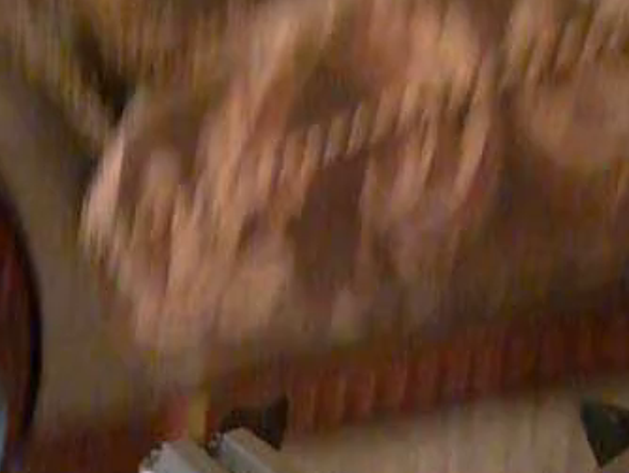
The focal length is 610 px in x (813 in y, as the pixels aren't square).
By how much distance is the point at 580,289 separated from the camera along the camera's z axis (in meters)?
0.64

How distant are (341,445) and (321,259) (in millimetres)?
332

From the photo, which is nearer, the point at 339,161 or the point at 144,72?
the point at 339,161

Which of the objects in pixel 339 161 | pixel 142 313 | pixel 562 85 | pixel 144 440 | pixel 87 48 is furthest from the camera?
pixel 144 440

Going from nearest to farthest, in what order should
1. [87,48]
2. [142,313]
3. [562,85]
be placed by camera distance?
[562,85], [142,313], [87,48]

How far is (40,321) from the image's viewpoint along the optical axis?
823 mm

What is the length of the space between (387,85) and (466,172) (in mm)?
94

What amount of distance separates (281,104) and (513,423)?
45.4 centimetres

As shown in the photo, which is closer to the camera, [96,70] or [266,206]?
[266,206]

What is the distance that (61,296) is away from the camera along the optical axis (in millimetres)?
798

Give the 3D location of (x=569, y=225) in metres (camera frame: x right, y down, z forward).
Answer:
(0.236, -0.008, 0.540)

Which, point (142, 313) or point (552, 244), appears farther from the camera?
point (142, 313)

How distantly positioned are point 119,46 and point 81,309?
24.8cm

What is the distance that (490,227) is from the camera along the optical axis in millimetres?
560

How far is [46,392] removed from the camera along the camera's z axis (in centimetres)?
88.2

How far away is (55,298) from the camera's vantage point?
0.80 meters

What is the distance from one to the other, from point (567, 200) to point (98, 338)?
1.924ft

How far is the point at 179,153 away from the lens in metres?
0.63

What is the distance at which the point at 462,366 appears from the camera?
0.73 m

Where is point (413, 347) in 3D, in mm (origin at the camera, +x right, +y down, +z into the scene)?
(121, 101, 735)

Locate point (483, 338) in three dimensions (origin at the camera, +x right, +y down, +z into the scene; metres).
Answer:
(0.202, 0.091, 0.712)

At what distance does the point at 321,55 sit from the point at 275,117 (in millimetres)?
62

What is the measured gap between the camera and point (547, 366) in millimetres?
710
